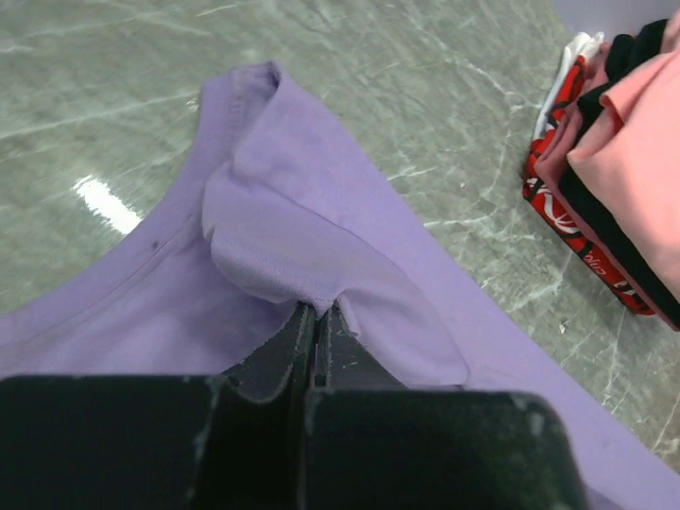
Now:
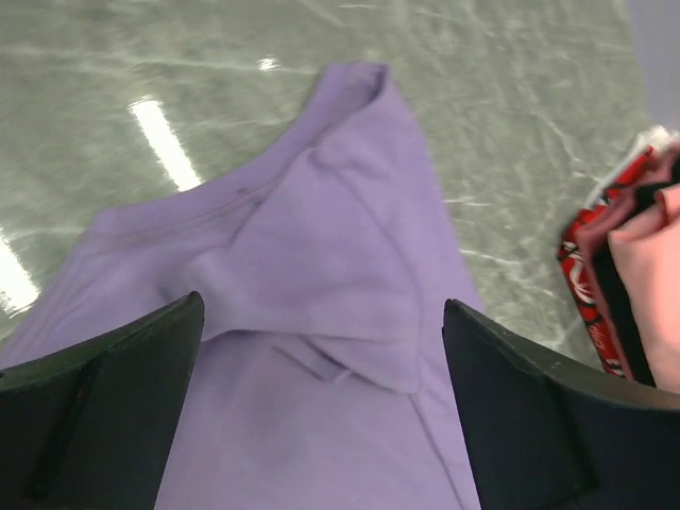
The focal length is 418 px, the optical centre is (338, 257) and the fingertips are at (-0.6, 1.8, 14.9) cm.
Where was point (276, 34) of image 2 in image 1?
[136, 65]
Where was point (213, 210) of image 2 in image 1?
[128, 278]
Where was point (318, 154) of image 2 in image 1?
[235, 167]
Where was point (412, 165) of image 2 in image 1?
[338, 153]
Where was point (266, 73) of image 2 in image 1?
[138, 110]
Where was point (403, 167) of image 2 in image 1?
[330, 156]
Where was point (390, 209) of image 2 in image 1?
[334, 204]
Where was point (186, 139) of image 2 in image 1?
[68, 210]
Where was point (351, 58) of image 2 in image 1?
[229, 66]
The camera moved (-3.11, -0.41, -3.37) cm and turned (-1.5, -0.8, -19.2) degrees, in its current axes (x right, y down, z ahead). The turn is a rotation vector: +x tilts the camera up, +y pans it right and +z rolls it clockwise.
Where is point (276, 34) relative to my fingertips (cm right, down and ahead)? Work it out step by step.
In image 1: (136, 65)
Lens distortion: small
Without the rotation = (136, 65) rotated by (1.5, 0.8, 19.2) degrees = (217, -3)
Disparity in x = 217 − 276 = -59 px
Pixels from centre = 217 − 338 = -121 px
Depth = (focal length × move right − pixels from centre × move ahead) ÷ disparity = (418 × (-3.11) − (-121) × (-3.37)) ÷ (-59) = (-1299.98 − 407.77) ÷ (-59) = -1707.75 ÷ (-59) = 28.9 cm
Right of the camera ≈ -4.3 cm
Down from the camera ≈ -15.6 cm
From the fingertips = (right, down, depth) − fingertips = (-4.3, -15.6, 28.9) − (-0.6, 1.8, 14.9) = (-3.7, -17.4, 14.0) cm
If I closed now, would that point be between the fingertips? no
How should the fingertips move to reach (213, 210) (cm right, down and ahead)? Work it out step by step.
In image 1: (128, 278)
Lens distortion: small
Without the rotation = (128, 278) rotated by (1.5, 0.8, 19.2) degrees = (141, 198)
Disparity in x = 141 − 213 = -72 px
Pixels from centre = 141 − 338 = -197 px
Depth = (focal length × move right − pixels from centre × move ahead) ÷ disparity = (418 × (-3.11) − (-197) × (-3.37)) ÷ (-72) = (-1299.98 − 663.89) ÷ (-72) = -1963.87 ÷ (-72) = 27.3 cm
Right of the camera = (x − centre x) × depth ÷ focal length = (213 − 338) × 27.3 ÷ 418 = -8.2 cm
Down from the camera = (y − centre y) × depth ÷ focal length = (210 − 257) × 27.3 ÷ 418 = -3.1 cm
From the fingertips = (right, down, depth) − fingertips = (-8.2, -3.1, 27.3) − (-0.6, 1.8, 14.9) = (-7.6, -4.9, 12.4) cm
If I closed now, would that point be between the fingertips? no
